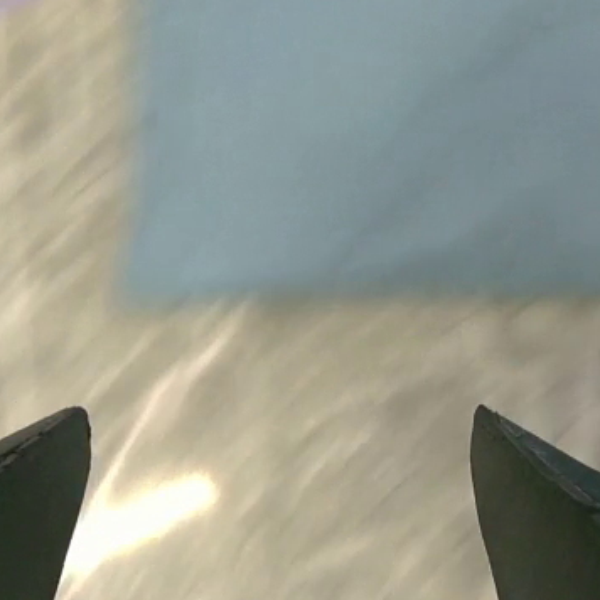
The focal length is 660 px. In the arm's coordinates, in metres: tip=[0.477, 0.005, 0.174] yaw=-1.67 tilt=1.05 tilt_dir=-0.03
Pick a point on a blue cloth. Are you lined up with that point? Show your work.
Blue cloth: at (375, 120)
Where the gripper would land, going straight down: (335, 444)
Offset right in the picture ≈ 0.020 m
Offset up in the picture ≈ 0.159 m
Picture right, in the arm's axes = (cos(yaw), sin(yaw)) = (cos(-1.67), sin(-1.67)) = (-0.099, -0.995)
Picture up, in the arm's axes = (-sin(yaw), cos(yaw)) = (0.995, -0.099)
Move = offset right · picture right + offset up · picture up = 0.020 · (-0.099, -0.995) + 0.159 · (0.995, -0.099) = (0.156, -0.036) m
Goal = tip + move = (0.477, 0.005) + (0.156, -0.036) = (0.633, -0.031) m
Length of the move = √(0.156² + (-0.036)²) = 0.160 m
Lined up (within 0.02 m)? 0.160 ≥ 0.02, so no
